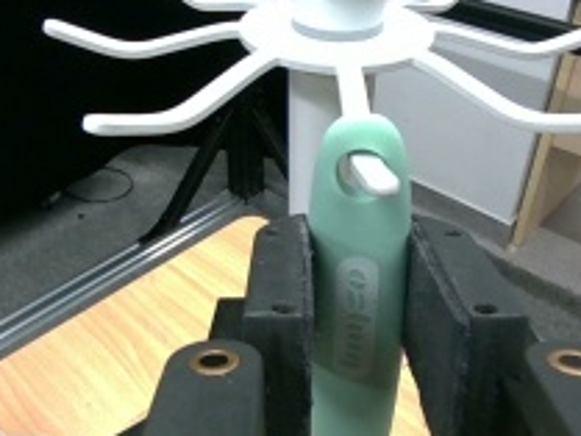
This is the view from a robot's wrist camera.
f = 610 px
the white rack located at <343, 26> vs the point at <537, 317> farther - the point at <537, 317>
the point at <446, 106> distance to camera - 5.1 feet
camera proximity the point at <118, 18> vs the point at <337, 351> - the point at <337, 351>
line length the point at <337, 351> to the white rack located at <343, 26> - 0.2 feet
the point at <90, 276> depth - 5.1 feet
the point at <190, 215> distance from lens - 5.8 feet
